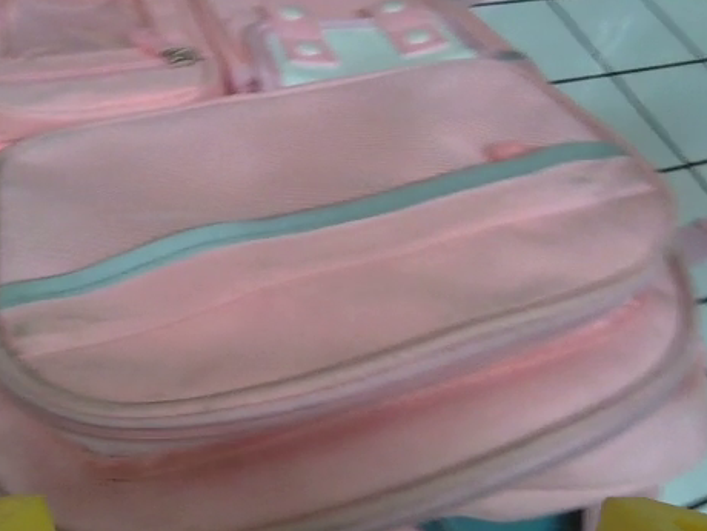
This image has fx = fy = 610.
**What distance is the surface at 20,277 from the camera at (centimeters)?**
About 17.0 centimeters

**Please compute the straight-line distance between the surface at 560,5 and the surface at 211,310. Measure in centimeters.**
About 50.4 centimeters

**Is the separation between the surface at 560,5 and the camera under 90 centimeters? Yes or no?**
Yes

